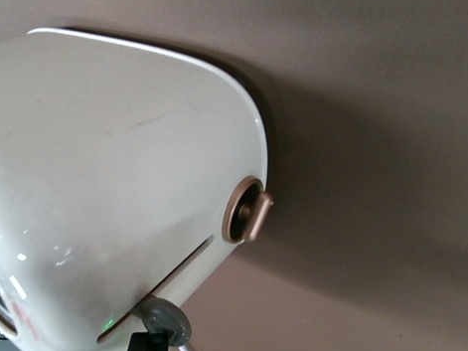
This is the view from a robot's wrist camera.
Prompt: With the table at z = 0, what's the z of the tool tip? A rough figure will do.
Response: 0.14m

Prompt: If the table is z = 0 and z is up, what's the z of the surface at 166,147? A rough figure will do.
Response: 0.08m

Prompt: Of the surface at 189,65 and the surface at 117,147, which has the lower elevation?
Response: the surface at 189,65

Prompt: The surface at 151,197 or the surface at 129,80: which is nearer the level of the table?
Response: the surface at 129,80

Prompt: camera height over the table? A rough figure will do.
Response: 0.20m

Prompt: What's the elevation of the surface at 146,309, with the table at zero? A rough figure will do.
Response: 0.13m

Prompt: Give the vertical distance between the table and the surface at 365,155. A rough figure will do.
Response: 0.00m

